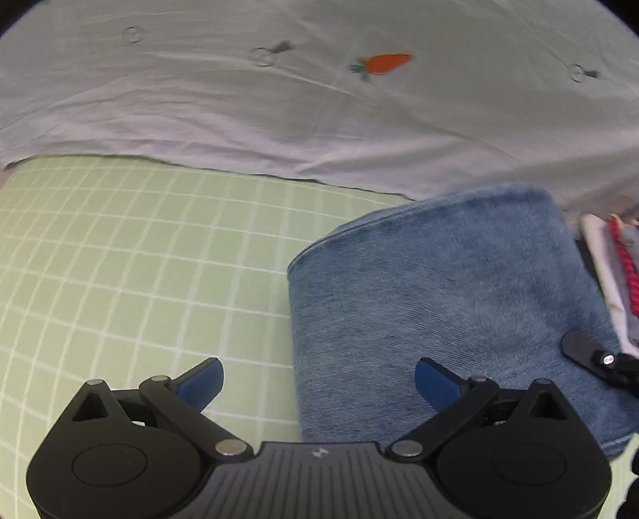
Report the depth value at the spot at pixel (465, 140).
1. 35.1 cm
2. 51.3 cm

1

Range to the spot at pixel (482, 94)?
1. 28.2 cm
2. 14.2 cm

1

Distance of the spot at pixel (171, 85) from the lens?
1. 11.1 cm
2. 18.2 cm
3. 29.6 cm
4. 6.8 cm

3

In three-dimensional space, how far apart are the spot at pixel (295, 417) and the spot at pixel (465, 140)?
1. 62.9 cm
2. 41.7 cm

2

